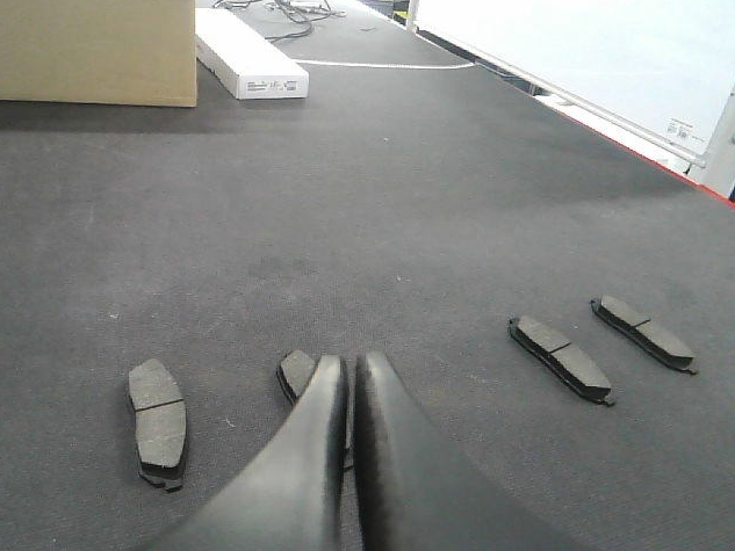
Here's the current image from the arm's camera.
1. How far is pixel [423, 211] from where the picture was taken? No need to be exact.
Roughly 75 centimetres
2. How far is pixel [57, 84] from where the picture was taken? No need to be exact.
Roughly 87 centimetres
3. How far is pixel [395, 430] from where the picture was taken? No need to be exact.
Roughly 9 centimetres
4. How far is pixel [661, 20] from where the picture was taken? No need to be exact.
Roughly 104 centimetres
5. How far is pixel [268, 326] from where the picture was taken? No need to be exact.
Roughly 51 centimetres
